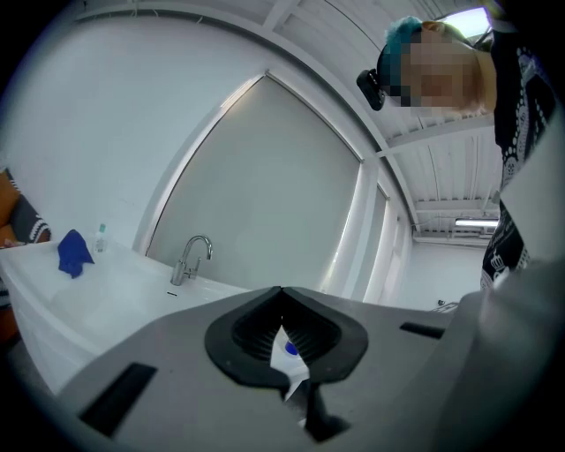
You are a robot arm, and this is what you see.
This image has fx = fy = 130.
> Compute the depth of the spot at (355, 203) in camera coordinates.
I'd estimate 58.4 inches.
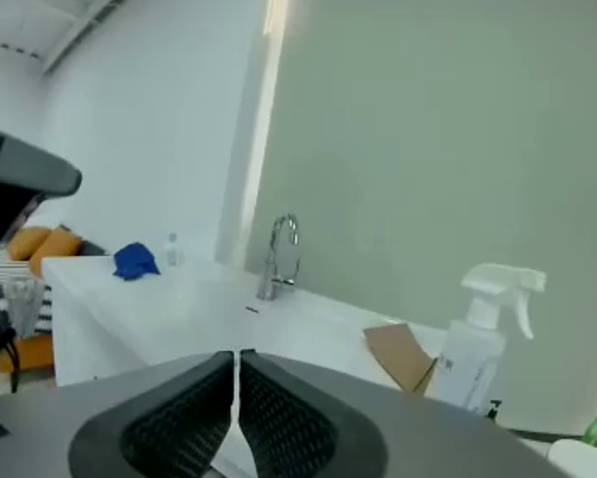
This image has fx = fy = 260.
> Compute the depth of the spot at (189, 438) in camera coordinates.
I'd estimate 2.7 inches.
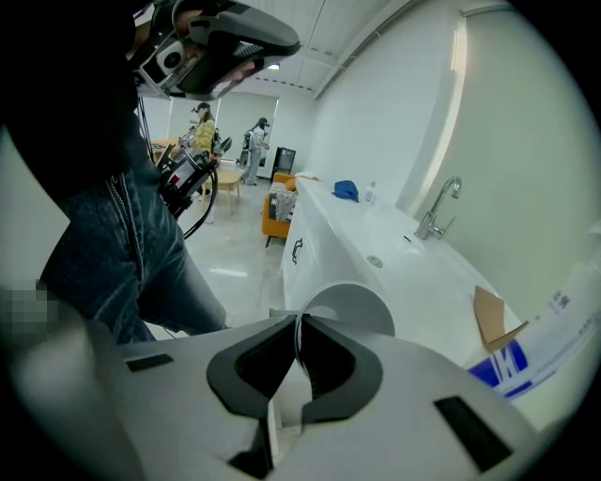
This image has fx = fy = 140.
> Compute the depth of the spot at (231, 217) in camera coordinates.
I'd estimate 69.6 inches.
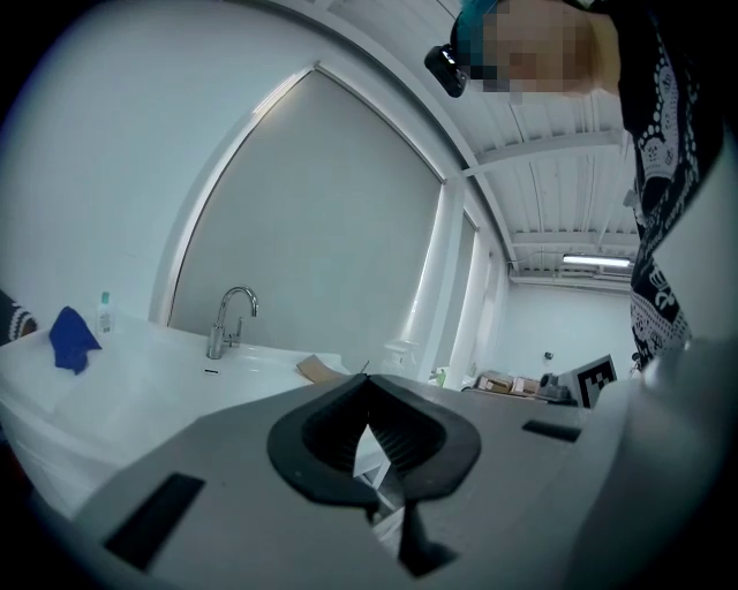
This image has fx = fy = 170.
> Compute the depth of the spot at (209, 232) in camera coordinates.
I'd estimate 22.4 inches.
